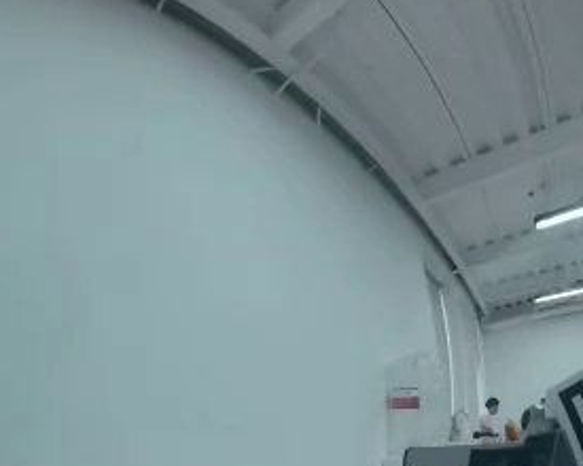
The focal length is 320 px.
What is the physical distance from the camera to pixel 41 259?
0.509 m

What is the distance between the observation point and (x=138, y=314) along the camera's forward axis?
2.114 feet

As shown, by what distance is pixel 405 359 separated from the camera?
1.702 metres

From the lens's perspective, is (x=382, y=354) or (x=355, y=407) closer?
(x=355, y=407)

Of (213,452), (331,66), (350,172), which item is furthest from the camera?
(350,172)

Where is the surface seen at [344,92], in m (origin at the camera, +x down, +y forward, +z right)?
(-0.884, 2.186, 0.365)

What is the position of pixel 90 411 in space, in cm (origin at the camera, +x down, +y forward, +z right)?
(33.3, 45.2, -36.1)

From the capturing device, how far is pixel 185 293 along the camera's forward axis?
78.7 cm

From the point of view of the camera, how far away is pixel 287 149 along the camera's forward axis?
1.689 meters

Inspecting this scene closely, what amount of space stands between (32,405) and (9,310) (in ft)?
0.625

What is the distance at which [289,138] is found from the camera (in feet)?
5.819

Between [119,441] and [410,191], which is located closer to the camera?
[119,441]

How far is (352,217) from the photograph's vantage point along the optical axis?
2.002m

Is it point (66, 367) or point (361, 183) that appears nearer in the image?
point (66, 367)

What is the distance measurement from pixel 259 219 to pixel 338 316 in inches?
21.71

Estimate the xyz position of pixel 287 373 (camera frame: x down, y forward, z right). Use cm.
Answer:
(44.6, 100.3, 0.9)

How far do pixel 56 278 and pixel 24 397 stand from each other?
25.4 centimetres

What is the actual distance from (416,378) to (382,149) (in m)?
1.644

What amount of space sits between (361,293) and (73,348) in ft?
4.770

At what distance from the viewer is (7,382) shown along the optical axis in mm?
351

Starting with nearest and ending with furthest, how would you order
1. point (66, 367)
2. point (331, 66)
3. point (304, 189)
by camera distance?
1. point (66, 367)
2. point (304, 189)
3. point (331, 66)

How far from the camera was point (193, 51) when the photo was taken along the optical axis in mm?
1463

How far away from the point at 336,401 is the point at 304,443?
0.273 meters
